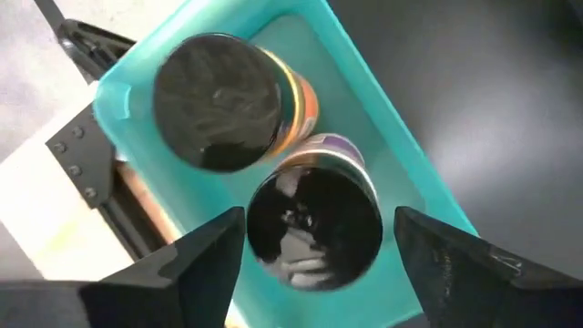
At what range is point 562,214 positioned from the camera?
0.612 feet

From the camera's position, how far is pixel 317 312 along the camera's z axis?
22.7cm

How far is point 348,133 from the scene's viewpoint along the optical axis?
0.20 meters

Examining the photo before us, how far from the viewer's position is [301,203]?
9.4cm

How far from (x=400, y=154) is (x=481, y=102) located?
0.198ft

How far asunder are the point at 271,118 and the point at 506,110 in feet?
0.55

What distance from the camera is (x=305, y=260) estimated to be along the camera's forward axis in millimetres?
95

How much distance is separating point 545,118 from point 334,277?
6.93 inches

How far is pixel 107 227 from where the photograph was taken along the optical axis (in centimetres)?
25.2

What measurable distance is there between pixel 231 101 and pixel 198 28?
0.279ft

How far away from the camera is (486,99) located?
18.2cm

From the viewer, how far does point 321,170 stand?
93 millimetres

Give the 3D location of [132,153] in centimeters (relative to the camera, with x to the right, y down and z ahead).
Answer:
(-9.0, -0.7, 16.3)

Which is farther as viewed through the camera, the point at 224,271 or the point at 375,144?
the point at 375,144

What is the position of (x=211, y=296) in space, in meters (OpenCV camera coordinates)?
(-0.021, 0.033, 0.074)

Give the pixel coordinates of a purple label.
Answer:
(338, 144)

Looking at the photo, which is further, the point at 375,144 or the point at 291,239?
the point at 375,144

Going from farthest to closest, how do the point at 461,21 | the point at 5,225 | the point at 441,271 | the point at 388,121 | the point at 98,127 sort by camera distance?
the point at 5,225, the point at 98,127, the point at 461,21, the point at 388,121, the point at 441,271

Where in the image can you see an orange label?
(310, 107)
